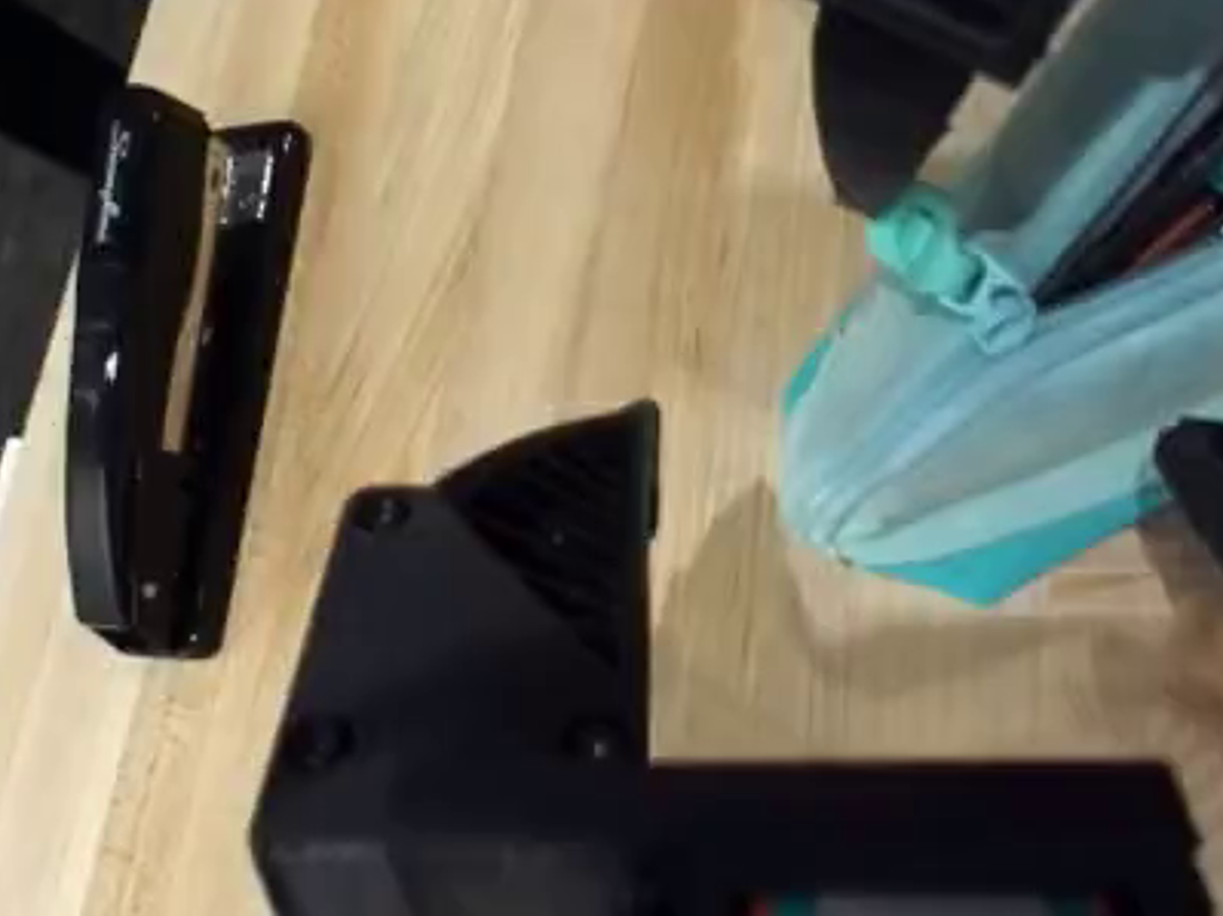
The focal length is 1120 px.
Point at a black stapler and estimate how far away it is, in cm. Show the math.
Pixel: (173, 366)
Endpoints: (116, 648), (209, 126)
Size in the image = √((209 − 116)² + (648 − 126)²) = 530 px
Real size ≈ 16.8 cm
Distance from the camera = focal length × real size ÷ size in the image = 1120 × 16.8 ÷ 530 = 35.5 cm
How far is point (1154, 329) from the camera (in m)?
0.20
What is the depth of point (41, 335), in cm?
168.8
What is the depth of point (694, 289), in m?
0.33
